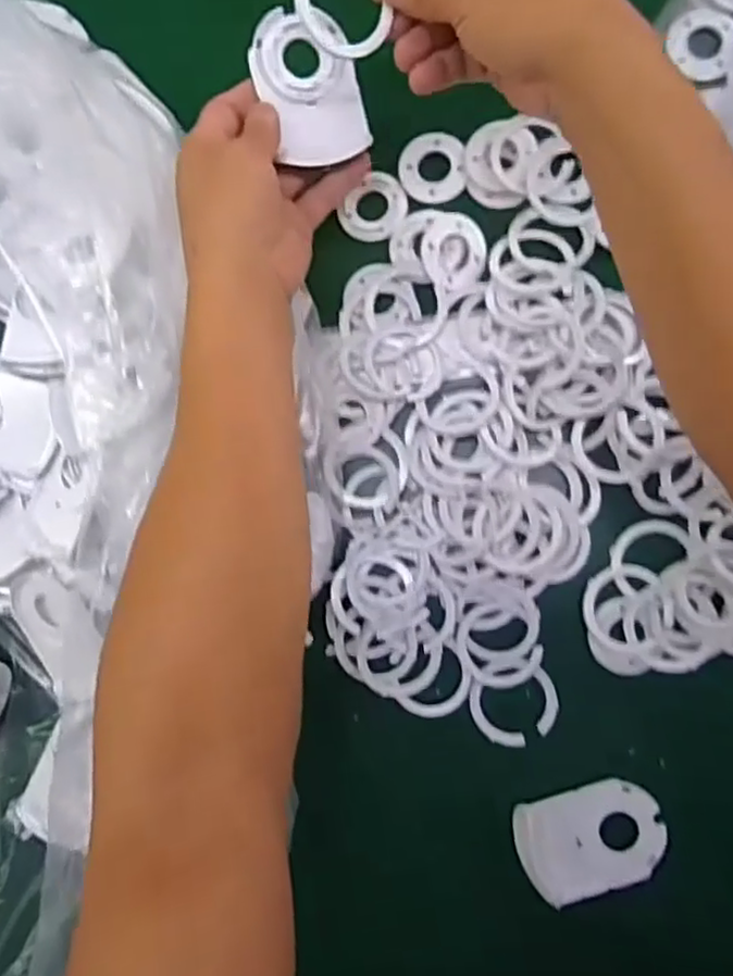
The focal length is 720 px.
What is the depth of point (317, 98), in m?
0.40
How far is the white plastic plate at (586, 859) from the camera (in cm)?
42.4
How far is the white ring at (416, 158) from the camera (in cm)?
45.7
